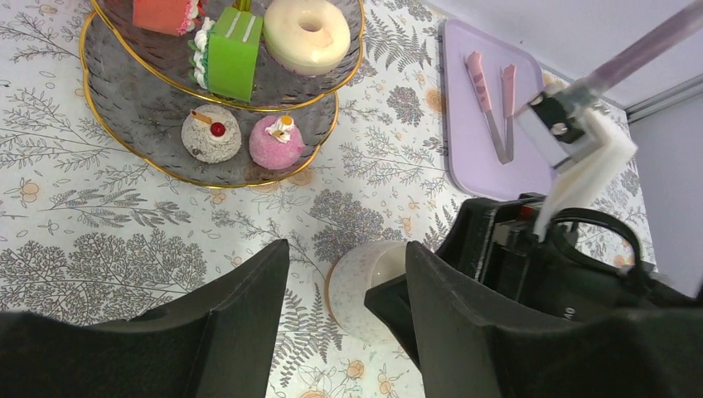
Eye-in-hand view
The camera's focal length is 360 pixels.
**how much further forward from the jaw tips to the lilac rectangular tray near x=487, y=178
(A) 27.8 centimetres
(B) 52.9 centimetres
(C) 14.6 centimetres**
(A) 27.8 centimetres

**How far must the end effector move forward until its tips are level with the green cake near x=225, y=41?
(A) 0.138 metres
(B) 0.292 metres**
(A) 0.138 metres

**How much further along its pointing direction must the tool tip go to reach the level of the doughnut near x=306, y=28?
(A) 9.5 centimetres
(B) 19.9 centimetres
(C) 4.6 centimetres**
(B) 19.9 centimetres

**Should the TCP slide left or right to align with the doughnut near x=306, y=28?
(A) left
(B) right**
(A) left

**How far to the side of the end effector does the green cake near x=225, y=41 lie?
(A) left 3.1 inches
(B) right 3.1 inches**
(A) left 3.1 inches

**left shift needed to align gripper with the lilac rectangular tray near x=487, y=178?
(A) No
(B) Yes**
(A) No

